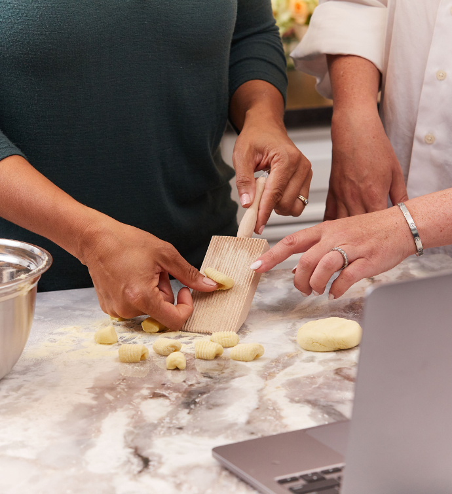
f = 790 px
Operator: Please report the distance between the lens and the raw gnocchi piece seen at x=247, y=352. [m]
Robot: The depth is 0.833 m.
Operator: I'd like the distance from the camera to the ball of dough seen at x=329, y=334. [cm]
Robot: The camera is 84.9 cm from the ball of dough seen at x=329, y=334.
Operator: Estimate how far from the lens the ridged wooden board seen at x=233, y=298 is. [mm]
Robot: Roughly 938 mm from the viewpoint.
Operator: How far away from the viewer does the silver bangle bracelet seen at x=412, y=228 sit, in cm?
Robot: Around 95.0 cm.
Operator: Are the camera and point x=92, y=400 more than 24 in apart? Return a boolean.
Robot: True
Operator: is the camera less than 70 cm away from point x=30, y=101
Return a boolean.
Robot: False
